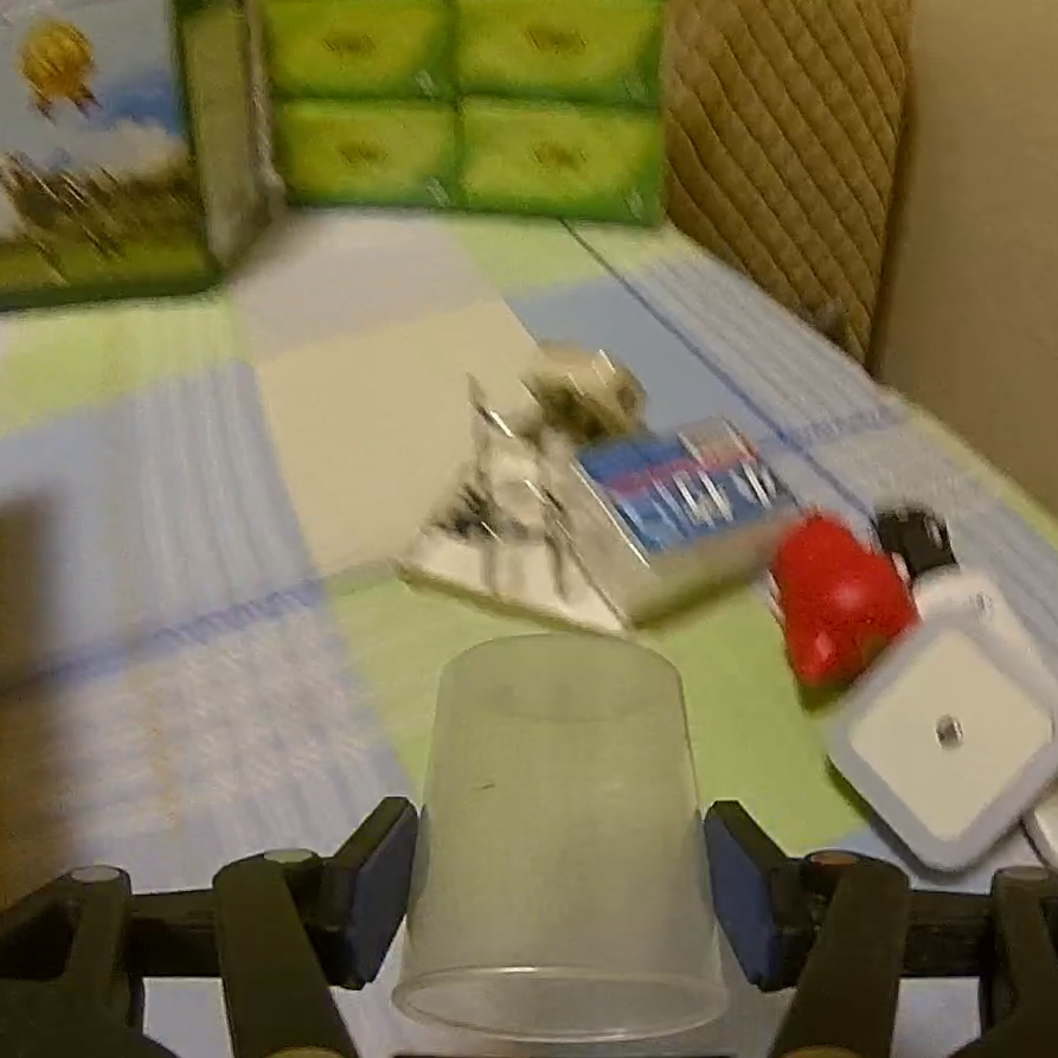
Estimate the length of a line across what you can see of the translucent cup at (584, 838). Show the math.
Real size ≈ 4.5 cm
Opposite edges: (418, 838), (700, 838)
Size in pixels = 700 − 418 = 282 px
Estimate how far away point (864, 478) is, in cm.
38.6
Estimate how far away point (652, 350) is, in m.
0.45
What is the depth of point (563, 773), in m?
0.14
